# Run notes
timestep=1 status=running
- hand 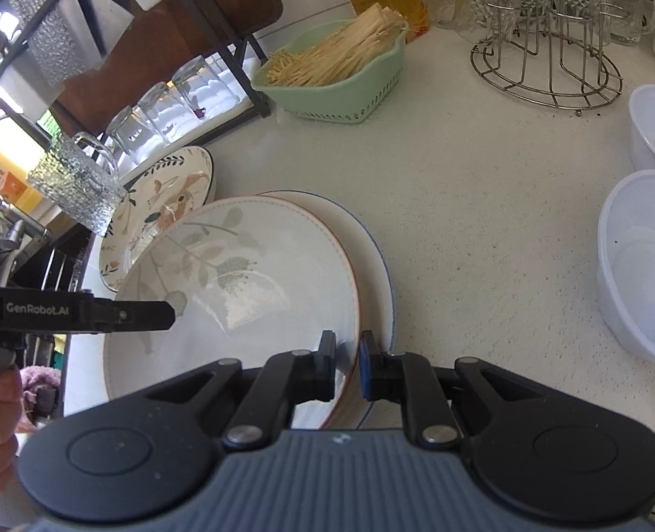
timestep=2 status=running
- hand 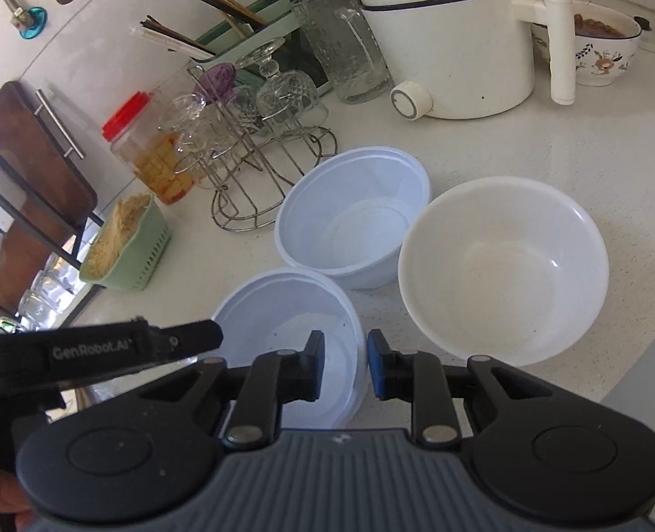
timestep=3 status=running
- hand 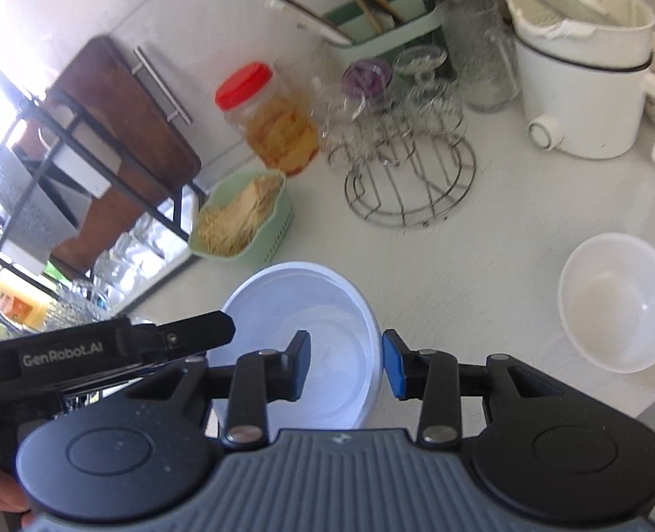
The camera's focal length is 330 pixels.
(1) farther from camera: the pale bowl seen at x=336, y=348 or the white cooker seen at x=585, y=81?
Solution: The white cooker is deeper.
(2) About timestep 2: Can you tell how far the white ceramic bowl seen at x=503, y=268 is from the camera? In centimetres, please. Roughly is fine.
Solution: Estimated at 20 centimeters.
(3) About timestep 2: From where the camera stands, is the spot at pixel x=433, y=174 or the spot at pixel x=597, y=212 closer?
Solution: The spot at pixel x=597, y=212.
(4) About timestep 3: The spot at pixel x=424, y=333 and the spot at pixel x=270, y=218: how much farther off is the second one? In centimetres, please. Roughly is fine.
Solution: The spot at pixel x=270, y=218 sits 8 centimeters further back.
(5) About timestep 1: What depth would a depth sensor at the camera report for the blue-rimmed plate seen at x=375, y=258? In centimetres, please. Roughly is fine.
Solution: Looks like 17 centimeters.
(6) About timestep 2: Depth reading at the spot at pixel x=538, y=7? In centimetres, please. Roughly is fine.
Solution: Estimated at 16 centimeters.
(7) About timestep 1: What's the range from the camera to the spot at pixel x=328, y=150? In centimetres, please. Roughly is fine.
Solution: Close to 29 centimeters.
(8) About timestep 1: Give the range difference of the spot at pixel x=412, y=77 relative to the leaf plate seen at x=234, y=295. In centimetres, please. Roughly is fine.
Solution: Around 9 centimeters deeper.
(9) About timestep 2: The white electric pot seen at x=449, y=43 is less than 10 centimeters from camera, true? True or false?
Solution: false
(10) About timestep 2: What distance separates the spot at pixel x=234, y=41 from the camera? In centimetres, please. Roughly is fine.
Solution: 38 centimeters.
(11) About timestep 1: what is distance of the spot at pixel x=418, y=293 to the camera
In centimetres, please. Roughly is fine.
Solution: It's 20 centimeters away.
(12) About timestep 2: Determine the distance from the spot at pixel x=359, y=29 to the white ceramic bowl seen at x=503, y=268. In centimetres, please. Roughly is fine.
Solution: roughly 28 centimeters
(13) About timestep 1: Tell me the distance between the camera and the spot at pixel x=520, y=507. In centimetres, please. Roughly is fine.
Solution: Somewhere near 3 centimeters.
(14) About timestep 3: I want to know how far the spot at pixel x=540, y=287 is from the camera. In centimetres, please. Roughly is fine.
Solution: About 26 centimeters.
